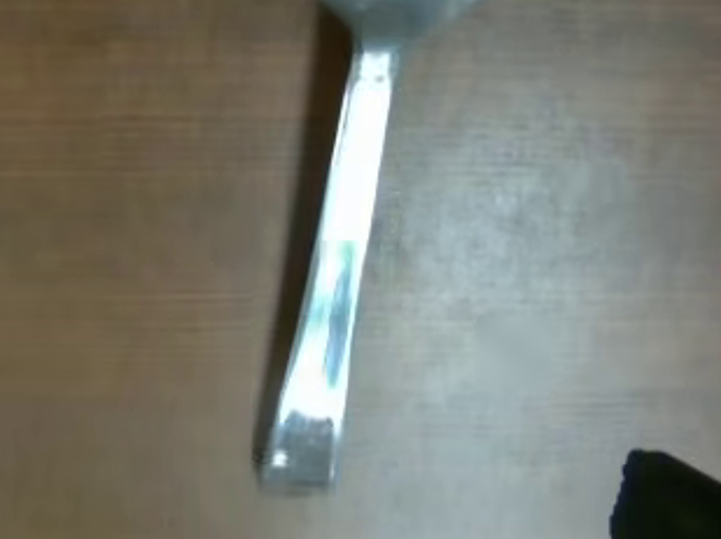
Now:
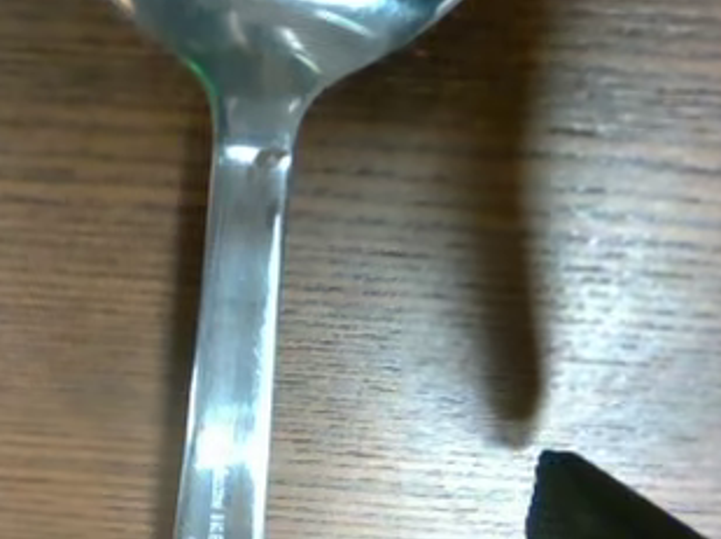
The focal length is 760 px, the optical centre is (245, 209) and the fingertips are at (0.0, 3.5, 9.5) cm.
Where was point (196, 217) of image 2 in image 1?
[320, 124]
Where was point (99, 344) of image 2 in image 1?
[243, 218]
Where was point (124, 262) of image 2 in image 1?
[265, 157]
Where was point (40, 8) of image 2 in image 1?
out of view
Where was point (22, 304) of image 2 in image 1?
[190, 193]
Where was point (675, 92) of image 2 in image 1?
[614, 27]
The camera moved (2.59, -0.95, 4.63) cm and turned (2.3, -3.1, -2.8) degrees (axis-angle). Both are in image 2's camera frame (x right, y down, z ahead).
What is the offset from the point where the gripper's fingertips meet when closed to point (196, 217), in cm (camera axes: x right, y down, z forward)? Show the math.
In image 1: (320, 124)
Lens distortion: small
Without the rotation = (320, 124) rotated by (-2.3, 3.1, 2.8) degrees = (365, 159)
Disparity in x = 365 - 196 = 169 px
Pixels from centre = 365 - 245 = 120 px
Depth = (focal length * move right - pixels from centre * move ahead) / disparity = (760 * 2.59 - 120 * 4.63) / 169 = (1968.4 - 555.6) / 169 = 1412.8 / 169 = 8.4 cm
Right of the camera = (x - centre x) * depth / focal length = (196 - 245) * 8.4 / 760 = -0.5 cm
Down from the camera = (y - centre y) * depth / focal length = (217 - 209) * 8.4 / 760 = 0.1 cm
From the fingertips = (right, down, depth) - fingertips = (-0.5, 0.1, 8.4) - (0.0, 3.5, 9.5) = (-0.5, -3.4, -1.1) cm
Would the fingertips close on that exact spot? no
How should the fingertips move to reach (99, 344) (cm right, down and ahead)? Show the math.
In image 1: (243, 218)
Lens distortion: small
Without the rotation = (243, 218) rotated by (-2.3, 3.1, 2.8) degrees = (283, 249)
Disparity in x = 283 - 99 = 184 px
Pixels from centre = 283 - 245 = 38 px
Depth = (focal length * move right - pixels from centre * move ahead) / disparity = (760 * 2.59 - 38 * 4.63) / 184 = (1968.4 - 175.94) / 184 = 1792.46 / 184 = 9.7 cm
Right of the camera = (x - centre x) * depth / focal length = (99 - 245) * 9.7 / 760 = -1.9 cm
Down from the camera = (y - centre y) * depth / focal length = (344 - 209) * 9.7 / 760 = 1.7 cm
From the fingertips = (right, down, depth) - fingertips = (-1.9, 1.7, 9.7) - (0.0, 3.5, 9.5) = (-1.9, -1.8, 0.2) cm
Would the fingertips close on that exact spot? maybe
